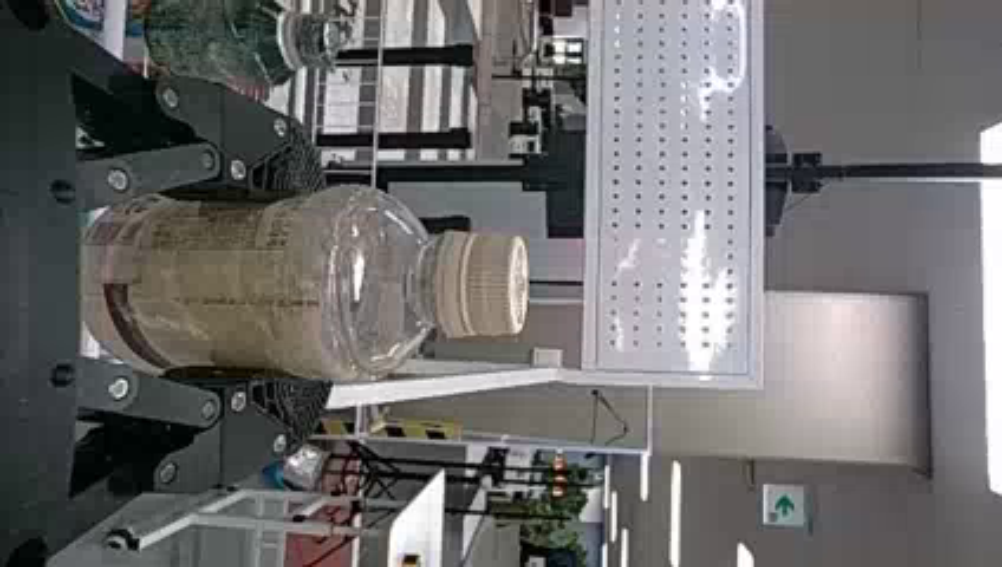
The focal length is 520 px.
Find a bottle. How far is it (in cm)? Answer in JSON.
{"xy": [242, 43], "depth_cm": 37.2}
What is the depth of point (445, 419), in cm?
220.4
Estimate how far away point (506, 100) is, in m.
7.397
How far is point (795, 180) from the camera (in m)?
1.415
